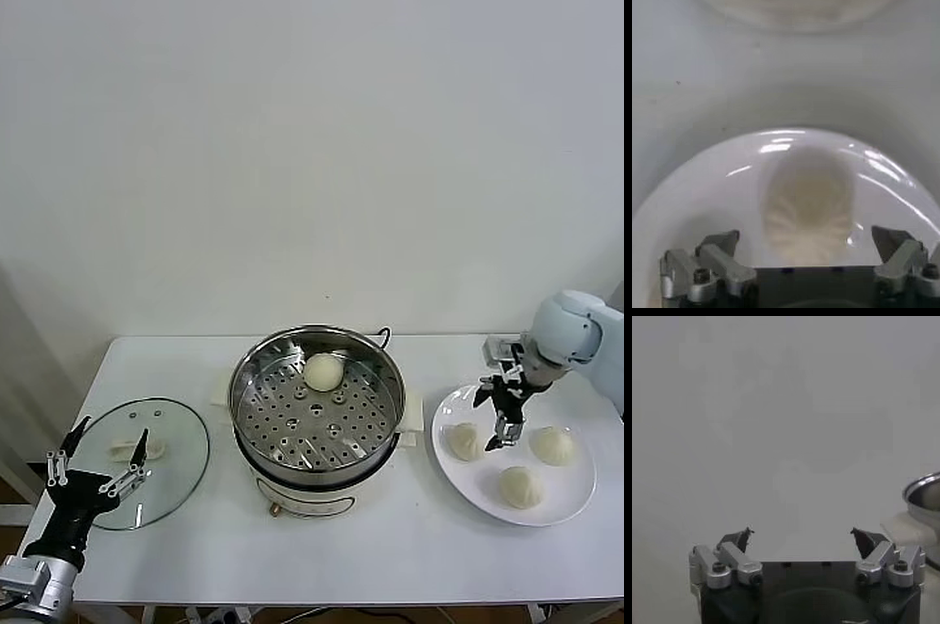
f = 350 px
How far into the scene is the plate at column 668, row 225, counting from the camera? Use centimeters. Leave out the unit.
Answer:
31.0
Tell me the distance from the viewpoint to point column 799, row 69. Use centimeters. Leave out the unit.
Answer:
34.2
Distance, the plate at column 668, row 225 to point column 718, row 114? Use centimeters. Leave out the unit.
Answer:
11.0
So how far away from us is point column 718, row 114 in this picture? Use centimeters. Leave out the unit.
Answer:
33.5
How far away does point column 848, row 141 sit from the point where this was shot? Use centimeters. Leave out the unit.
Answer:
31.0
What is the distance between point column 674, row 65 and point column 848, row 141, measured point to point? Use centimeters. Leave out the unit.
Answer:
17.8
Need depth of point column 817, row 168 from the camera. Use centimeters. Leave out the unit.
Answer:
31.6
